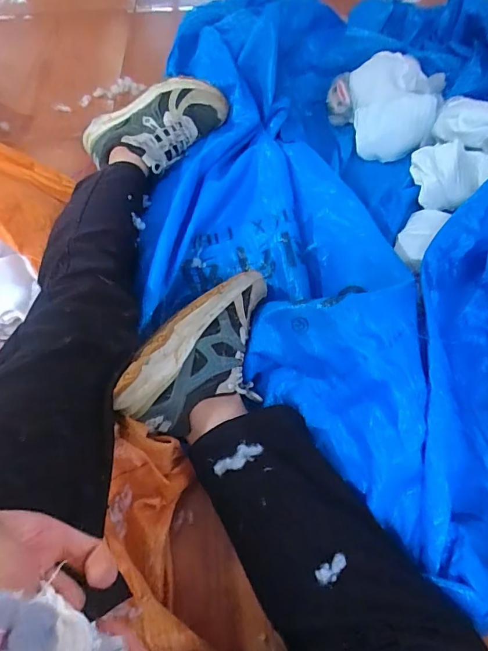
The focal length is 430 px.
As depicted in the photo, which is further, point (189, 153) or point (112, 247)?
point (189, 153)

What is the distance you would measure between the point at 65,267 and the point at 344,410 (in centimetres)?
40.4

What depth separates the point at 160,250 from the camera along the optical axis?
2.173ft

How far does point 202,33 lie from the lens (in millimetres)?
850

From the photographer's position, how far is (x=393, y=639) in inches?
13.83

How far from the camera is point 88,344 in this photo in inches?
19.20

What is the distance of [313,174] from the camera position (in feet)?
2.27

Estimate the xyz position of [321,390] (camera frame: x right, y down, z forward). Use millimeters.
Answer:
(101, 84, 565)

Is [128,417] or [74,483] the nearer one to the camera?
[74,483]

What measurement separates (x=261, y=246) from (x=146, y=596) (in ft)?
1.57

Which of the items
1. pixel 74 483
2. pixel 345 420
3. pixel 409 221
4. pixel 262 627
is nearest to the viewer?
pixel 74 483

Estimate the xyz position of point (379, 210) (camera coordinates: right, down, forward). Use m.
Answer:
(0.227, -0.193, 0.729)

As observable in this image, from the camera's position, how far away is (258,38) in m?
0.80

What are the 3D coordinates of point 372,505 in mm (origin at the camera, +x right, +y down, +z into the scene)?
(146, 205, 493)

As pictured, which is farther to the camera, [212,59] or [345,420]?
[212,59]

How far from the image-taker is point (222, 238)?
2.344 feet

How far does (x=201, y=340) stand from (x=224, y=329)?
0.116 ft

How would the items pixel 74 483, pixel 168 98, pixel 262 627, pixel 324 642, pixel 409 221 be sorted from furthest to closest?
pixel 168 98 → pixel 409 221 → pixel 262 627 → pixel 74 483 → pixel 324 642

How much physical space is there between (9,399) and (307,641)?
14.02 inches

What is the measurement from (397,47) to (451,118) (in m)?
0.27

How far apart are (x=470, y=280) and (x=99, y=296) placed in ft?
1.54

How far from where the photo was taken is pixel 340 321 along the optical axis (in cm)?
51.6

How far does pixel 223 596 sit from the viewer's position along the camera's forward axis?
482 mm
